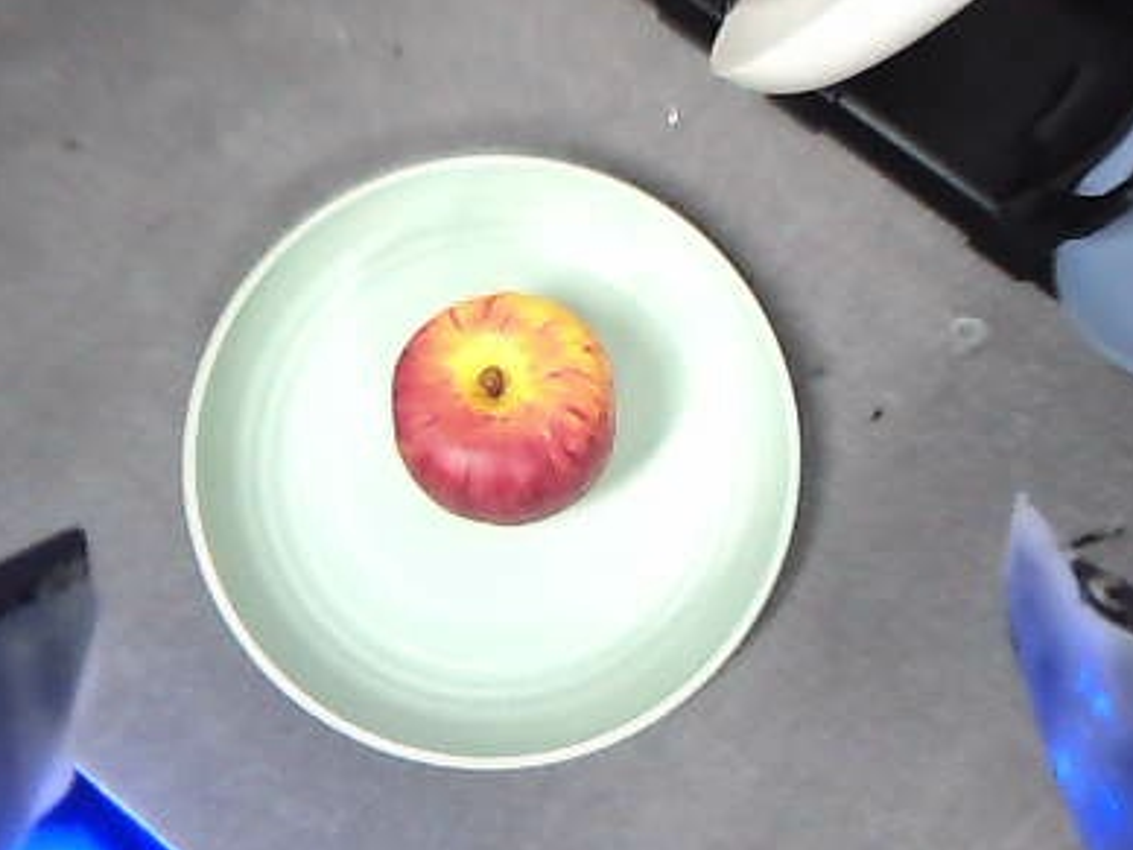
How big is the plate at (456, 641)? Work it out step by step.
True size ≈ 19.8 cm
Opposite edges: (185, 461), (798, 461)
Size in the image = 798 - 185 = 613 px
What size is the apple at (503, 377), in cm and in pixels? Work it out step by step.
True size ≈ 6.8 cm
Opposite edges: (503, 293), (503, 521)
Size in the image = 521 - 293 = 228 px
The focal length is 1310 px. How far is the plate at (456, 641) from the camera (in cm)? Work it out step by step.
Depth = focal length × true size / size in the image = 1310 × 19.8 / 613 = 42.3 cm
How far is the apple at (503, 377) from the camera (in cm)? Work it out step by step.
Depth = focal length × true size / size in the image = 1310 × 6.8 / 228 = 39.1 cm
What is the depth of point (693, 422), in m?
0.448
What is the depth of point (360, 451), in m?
0.444
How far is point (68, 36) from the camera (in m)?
0.480
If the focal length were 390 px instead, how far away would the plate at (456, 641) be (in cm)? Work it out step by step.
Depth = focal length × true size / size in the image = 390 × 19.8 / 613 = 12.6 cm
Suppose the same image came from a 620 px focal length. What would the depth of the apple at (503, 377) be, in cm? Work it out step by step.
Depth = focal length × true size / size in the image = 620 × 6.8 / 228 = 18.5 cm
